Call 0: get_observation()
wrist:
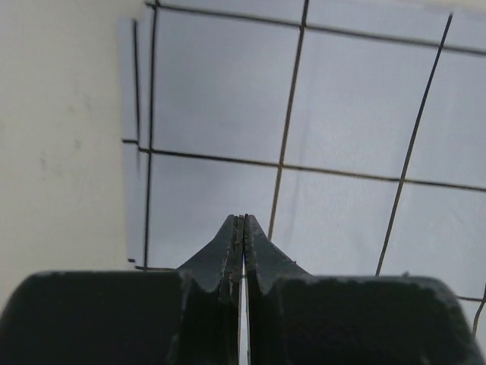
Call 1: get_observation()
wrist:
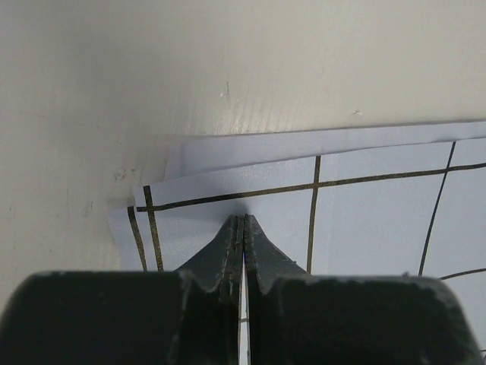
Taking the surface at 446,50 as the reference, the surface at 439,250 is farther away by 5.1 centimetres.
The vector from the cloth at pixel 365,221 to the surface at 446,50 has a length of 9.9 centimetres.
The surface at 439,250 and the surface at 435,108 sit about 9.9 centimetres from each other.
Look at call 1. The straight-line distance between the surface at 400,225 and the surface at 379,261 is 2.7 centimetres.
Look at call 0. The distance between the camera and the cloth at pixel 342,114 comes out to 18.3 centimetres.
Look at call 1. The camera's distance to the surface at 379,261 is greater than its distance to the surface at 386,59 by 4.6 centimetres.
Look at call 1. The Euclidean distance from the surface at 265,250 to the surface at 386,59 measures 11.4 centimetres.
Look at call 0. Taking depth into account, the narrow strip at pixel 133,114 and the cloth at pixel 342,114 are 12.7 centimetres apart.
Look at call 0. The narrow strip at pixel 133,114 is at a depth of 18.0 centimetres.
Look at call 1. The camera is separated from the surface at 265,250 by 9.6 centimetres.
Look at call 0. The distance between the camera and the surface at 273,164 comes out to 19.0 centimetres.
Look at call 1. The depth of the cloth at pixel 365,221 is 17.7 centimetres.
